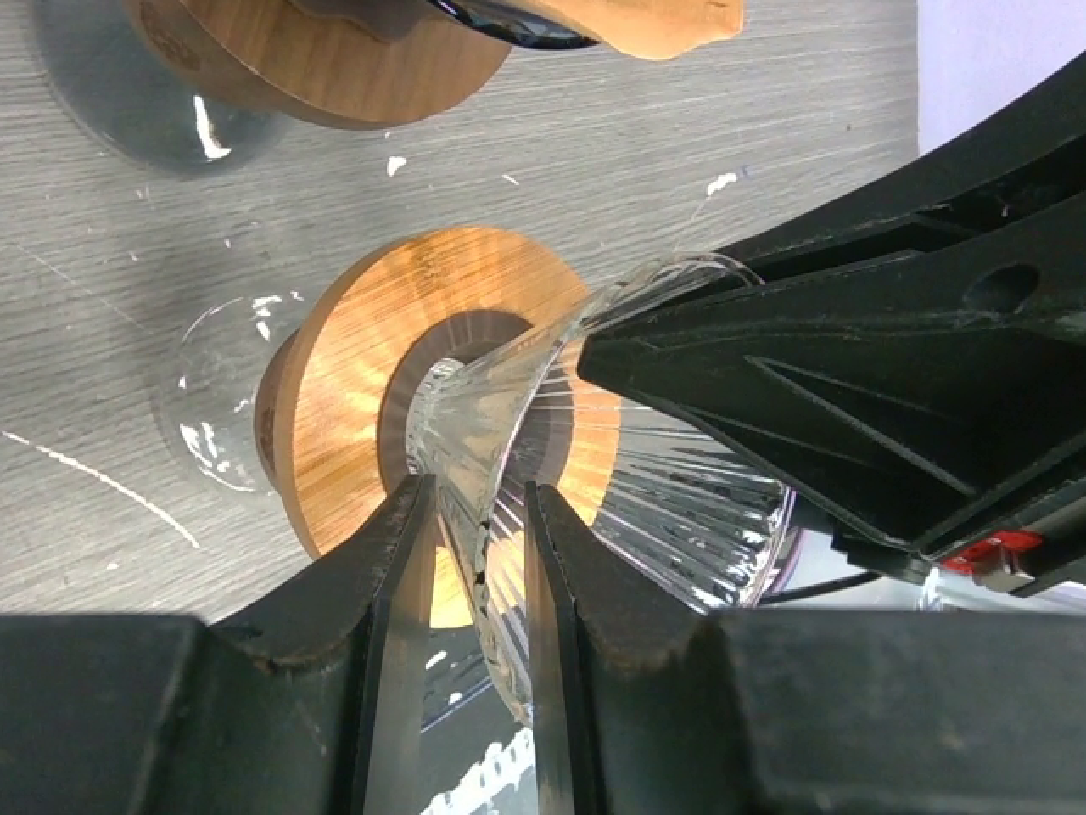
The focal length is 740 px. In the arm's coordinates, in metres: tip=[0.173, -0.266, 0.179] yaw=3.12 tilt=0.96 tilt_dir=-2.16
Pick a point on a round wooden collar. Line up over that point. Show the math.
Round wooden collar: pixel (345, 382)
Going straight down, the gripper lands at: (472, 499)
Offset right in the image: about -0.011 m
Offset up in the image: about 0.022 m
Image right, in the arm's axes = (cos(yaw), sin(yaw)) = (cos(3.12), sin(3.12)) = (-1.000, 0.022)
Image up, in the arm's axes = (-sin(yaw), cos(yaw)) = (-0.022, -1.000)
Move = offset right * image right + offset up * image up = -0.011 * (-1.000, 0.022) + 0.022 * (-0.022, -1.000) = (0.011, -0.022) m
Target = tip + move = (0.173, -0.266) + (0.011, -0.022) = (0.184, -0.288) m
Distance to move = sqrt(0.011^2 + (-0.022)^2) = 0.025 m
Lined up already (within 0.02 m)? 0.025 >= 0.02, so no
